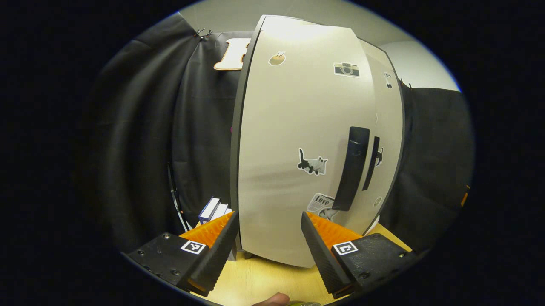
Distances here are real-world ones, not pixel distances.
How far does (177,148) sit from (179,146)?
0.02m

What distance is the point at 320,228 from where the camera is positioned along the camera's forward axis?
3.89 inches

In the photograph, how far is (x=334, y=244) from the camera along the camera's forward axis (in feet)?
0.23

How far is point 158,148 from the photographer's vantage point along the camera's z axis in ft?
1.54

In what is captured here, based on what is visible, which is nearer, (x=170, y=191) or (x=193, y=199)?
(x=170, y=191)

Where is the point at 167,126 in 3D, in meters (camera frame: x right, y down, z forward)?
(-0.508, -0.161, 0.510)

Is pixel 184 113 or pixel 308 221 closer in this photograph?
pixel 308 221

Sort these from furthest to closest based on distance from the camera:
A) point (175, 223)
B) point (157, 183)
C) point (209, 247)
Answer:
point (175, 223) → point (157, 183) → point (209, 247)

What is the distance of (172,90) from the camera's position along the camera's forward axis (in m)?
0.46

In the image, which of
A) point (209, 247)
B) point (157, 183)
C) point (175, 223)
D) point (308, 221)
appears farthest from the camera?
point (175, 223)

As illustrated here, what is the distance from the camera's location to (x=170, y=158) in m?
0.56

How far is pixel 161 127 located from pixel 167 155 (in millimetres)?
163

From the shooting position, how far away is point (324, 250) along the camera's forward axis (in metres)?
0.06

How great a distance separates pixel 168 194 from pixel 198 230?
68.0 centimetres

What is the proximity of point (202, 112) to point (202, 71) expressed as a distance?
28.2 centimetres

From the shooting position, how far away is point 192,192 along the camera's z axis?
645mm

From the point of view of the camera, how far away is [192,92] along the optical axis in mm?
551

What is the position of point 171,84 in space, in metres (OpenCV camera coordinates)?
(-0.494, -0.397, 0.444)

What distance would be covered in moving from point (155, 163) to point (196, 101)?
1.323ft

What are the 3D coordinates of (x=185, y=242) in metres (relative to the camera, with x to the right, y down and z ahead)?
(-0.058, 0.066, 0.058)

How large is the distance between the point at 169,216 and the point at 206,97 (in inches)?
29.43

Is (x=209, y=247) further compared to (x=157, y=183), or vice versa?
(x=157, y=183)

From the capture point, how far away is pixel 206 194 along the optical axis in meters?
0.68
